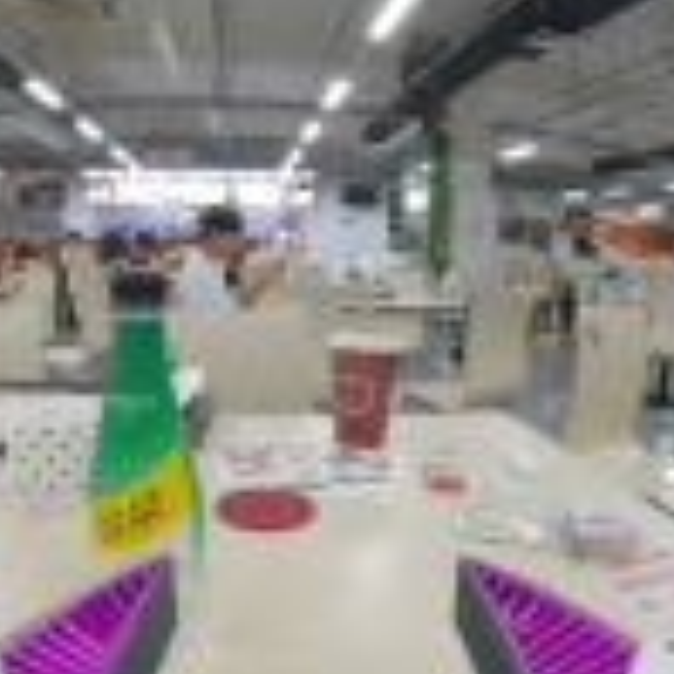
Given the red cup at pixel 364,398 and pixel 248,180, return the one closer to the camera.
red cup at pixel 364,398
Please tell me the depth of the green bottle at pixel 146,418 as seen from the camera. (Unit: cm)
27.6
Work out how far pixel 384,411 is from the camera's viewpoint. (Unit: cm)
69.3
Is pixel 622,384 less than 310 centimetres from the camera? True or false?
true
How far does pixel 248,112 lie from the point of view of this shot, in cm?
763.9
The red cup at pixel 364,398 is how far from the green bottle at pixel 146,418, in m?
0.421
